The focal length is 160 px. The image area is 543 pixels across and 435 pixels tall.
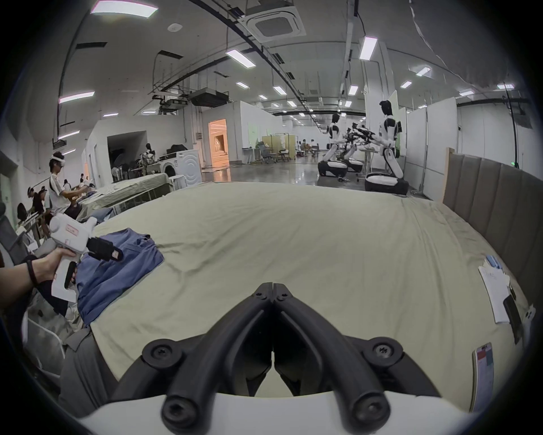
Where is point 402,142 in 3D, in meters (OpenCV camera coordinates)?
(3.271, -1.876, 2.834)

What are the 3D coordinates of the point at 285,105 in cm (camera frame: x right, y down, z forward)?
(73.4, -583.2, 708.8)

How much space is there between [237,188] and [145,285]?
2.716ft

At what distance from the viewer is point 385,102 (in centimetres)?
160.3

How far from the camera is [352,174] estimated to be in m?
4.08

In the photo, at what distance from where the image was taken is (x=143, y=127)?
4686mm

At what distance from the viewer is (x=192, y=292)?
26.6 cm

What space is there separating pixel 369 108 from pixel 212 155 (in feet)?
23.90

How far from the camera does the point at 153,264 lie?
1.074 feet

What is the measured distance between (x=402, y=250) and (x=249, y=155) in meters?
7.78

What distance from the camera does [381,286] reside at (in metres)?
0.25

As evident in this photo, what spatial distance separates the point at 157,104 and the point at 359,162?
28.276ft

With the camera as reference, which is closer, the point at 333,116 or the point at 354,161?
the point at 333,116

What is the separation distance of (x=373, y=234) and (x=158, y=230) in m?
0.74

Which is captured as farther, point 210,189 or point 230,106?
point 230,106

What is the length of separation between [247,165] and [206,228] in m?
6.68

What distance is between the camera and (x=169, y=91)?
436.9 centimetres

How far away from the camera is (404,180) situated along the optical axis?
1.87 metres

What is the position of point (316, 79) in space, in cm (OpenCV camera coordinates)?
(225.5, -695.2, 591.8)

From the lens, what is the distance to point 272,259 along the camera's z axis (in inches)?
14.18

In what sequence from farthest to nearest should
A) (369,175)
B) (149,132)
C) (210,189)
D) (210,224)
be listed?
(149,132) → (369,175) → (210,189) → (210,224)

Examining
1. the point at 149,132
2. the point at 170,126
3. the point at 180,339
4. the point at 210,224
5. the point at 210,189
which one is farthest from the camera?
the point at 170,126

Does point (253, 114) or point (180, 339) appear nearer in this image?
point (180, 339)
